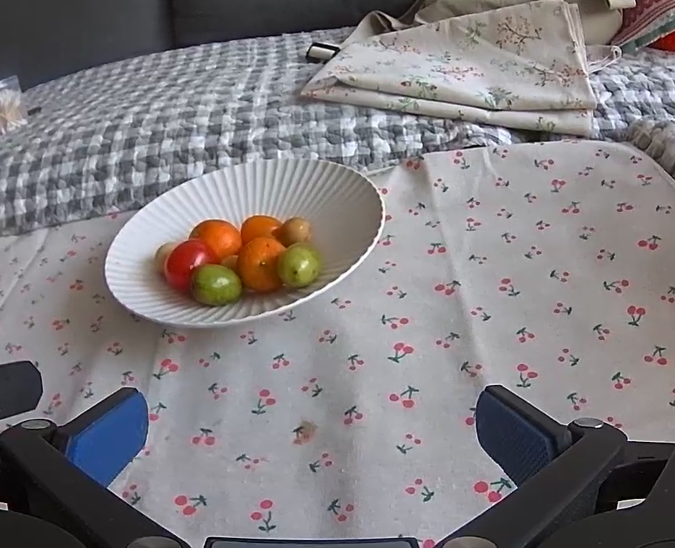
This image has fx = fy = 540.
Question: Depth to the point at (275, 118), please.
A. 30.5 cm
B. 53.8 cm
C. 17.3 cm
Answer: B

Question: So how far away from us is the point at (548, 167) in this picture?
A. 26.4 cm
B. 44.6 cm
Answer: B

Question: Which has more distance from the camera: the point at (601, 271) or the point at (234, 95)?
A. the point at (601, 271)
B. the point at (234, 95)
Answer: B

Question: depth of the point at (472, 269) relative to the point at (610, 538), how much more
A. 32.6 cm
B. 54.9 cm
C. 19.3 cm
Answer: A

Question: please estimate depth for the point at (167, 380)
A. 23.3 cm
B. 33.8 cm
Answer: B

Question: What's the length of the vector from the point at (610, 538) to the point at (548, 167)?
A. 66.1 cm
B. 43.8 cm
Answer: B

